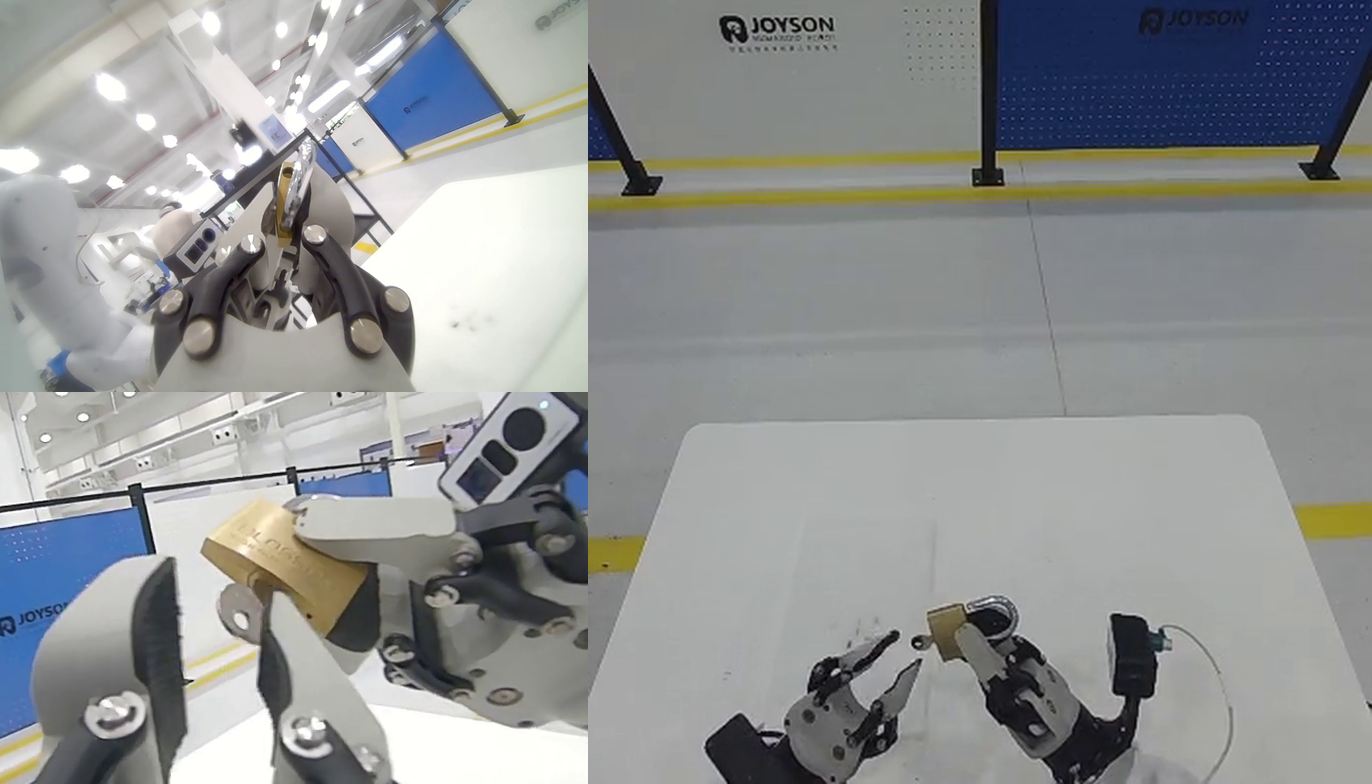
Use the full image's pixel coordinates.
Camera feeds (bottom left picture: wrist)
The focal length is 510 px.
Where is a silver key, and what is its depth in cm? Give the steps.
Position in the image: (239, 607)
Edge pixels: (236, 637), (242, 585)
Apparent span = sqrt((242 - 236)**2 + (637 - 585)**2) = 52 px
Real span ~ 1.7 cm
Distance = focal length * real span / apparent span = 510 * 1.7 / 52 = 16.7 cm
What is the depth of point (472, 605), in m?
0.16
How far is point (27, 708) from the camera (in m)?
2.32
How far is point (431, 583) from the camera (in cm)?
15.4
